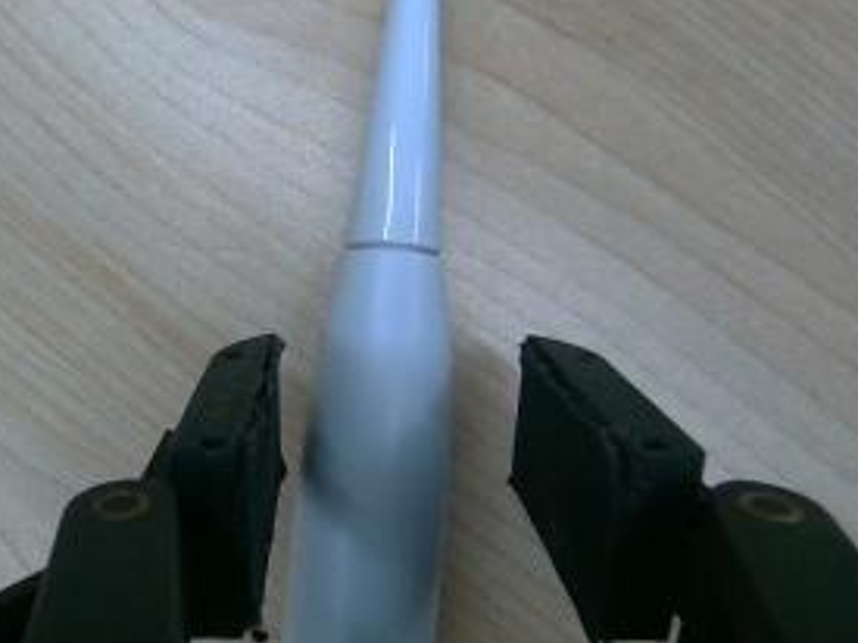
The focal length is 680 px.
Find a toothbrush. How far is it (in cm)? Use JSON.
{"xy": [385, 332], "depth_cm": 9.5}
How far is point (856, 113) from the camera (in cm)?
11.9
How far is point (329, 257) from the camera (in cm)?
12.3
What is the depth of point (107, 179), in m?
0.12
